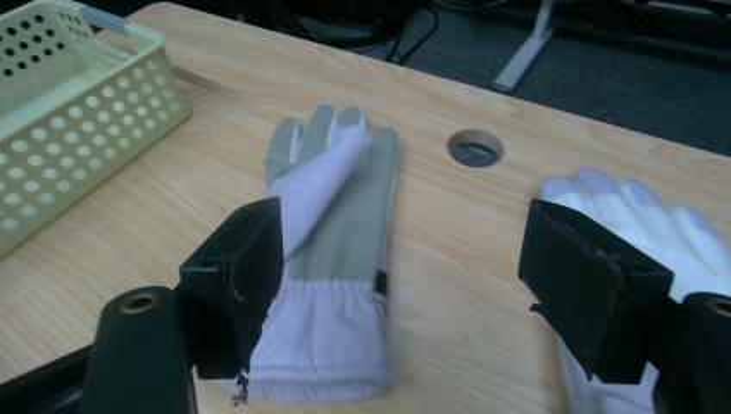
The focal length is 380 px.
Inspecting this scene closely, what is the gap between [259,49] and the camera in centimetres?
46.3

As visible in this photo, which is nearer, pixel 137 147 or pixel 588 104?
pixel 137 147

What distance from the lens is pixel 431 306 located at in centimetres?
24.9

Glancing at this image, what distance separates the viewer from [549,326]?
0.772 ft

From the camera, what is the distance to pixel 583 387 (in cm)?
19.0

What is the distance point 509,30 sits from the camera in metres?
1.590

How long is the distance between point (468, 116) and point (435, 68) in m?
1.202

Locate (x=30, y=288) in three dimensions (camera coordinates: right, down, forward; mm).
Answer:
(-249, 60, 277)

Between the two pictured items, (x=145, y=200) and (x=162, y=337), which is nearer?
(x=162, y=337)

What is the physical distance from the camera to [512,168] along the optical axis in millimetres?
317

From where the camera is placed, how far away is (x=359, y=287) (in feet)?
0.764

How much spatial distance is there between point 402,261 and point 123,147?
272 mm

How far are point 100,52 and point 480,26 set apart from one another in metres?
1.569

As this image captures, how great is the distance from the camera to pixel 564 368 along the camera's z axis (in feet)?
0.698

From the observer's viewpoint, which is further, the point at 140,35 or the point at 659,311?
the point at 140,35

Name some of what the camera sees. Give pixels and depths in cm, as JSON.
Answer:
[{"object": "grey glove", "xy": [337, 225], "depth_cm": 26.8}, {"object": "pale glove", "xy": [637, 214], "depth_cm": 23.9}]

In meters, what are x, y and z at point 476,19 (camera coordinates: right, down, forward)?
(0.500, -0.835, 1.651)

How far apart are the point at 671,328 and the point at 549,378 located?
18.2 cm
